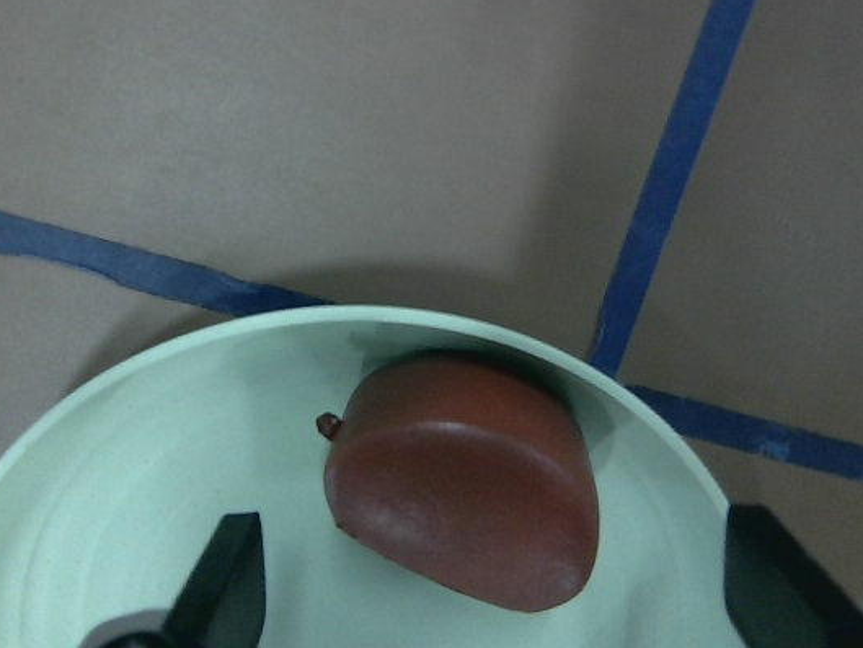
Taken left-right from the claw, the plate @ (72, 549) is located 0.100 m left.
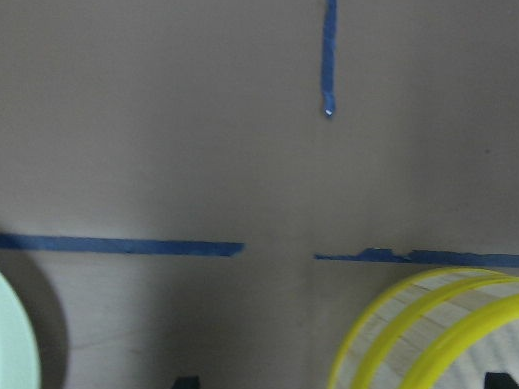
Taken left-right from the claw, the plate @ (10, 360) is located 0.217 m left.
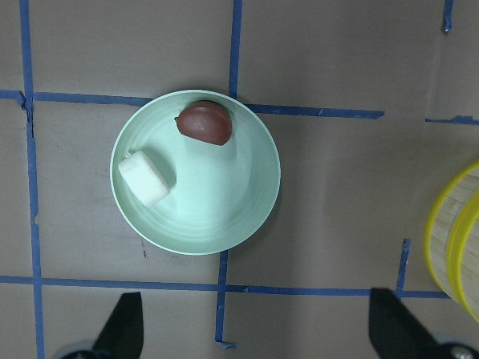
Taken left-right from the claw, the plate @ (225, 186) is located 0.014 m left.
